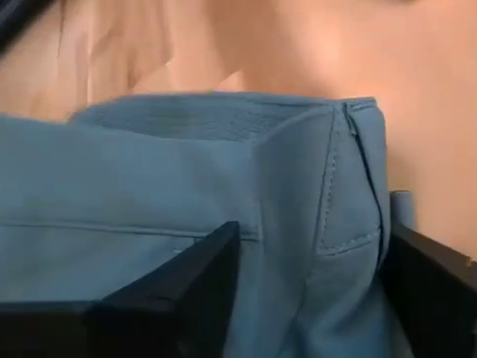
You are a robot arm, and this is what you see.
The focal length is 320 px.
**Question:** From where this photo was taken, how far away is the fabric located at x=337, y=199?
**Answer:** Roughly 0.102m

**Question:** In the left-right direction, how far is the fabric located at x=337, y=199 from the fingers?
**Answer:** 0.007m right

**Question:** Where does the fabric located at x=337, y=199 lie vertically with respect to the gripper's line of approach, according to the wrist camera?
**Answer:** 0.014m up

